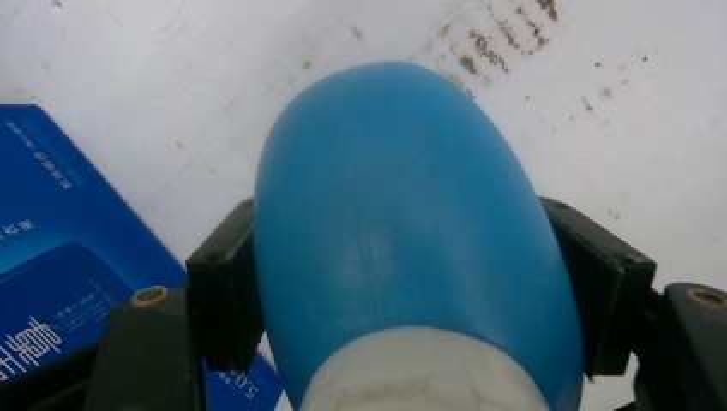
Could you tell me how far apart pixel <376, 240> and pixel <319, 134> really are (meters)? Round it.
about 0.03 m
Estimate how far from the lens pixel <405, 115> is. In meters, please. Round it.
about 0.08 m
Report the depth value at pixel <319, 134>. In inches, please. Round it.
about 3 in
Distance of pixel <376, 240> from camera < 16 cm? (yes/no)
yes
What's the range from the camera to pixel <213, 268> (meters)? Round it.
about 0.07 m
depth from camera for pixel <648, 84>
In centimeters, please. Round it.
about 19 cm
